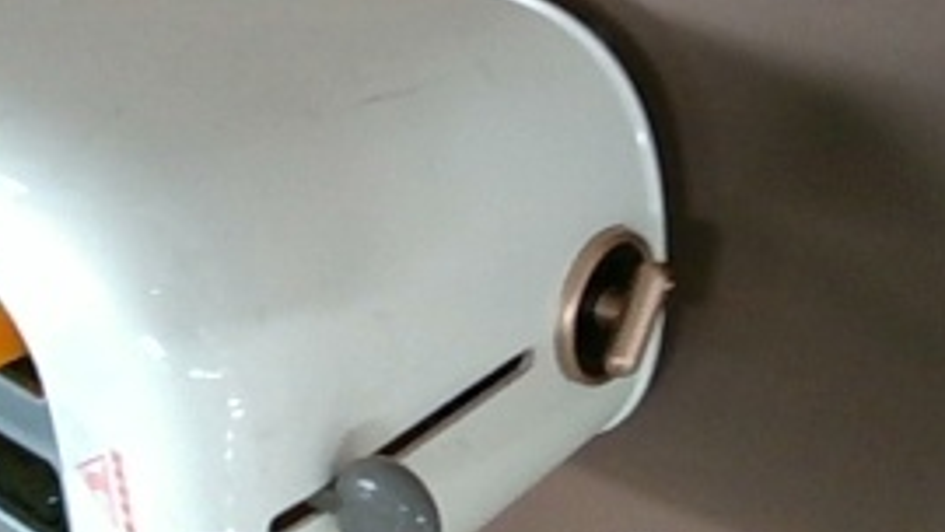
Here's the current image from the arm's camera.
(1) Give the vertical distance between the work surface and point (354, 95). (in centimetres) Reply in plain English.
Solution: Its height is 8.7 cm.
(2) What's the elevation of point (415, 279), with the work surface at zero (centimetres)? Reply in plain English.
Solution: It's 10.4 cm up.
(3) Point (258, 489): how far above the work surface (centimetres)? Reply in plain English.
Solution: Its height is 15.0 cm.
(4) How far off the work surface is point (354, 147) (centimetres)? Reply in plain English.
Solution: Its height is 9.9 cm.
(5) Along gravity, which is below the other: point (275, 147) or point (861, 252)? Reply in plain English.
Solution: Point (861, 252) is lower.
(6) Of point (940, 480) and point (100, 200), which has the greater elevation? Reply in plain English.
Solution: It's point (100, 200).
